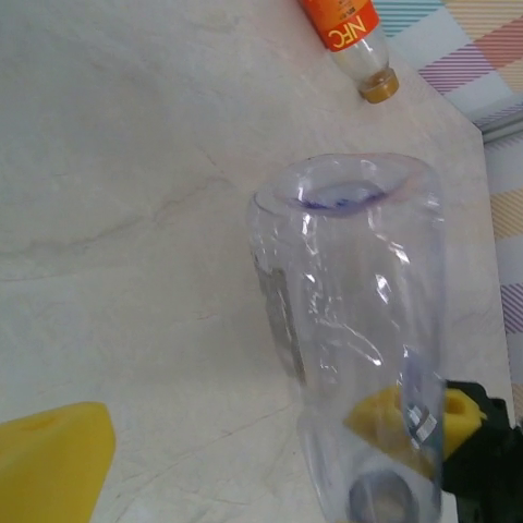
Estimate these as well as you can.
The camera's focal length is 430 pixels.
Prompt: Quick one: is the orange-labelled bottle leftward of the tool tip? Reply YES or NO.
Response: NO

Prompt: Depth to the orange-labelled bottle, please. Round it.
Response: ~41 cm

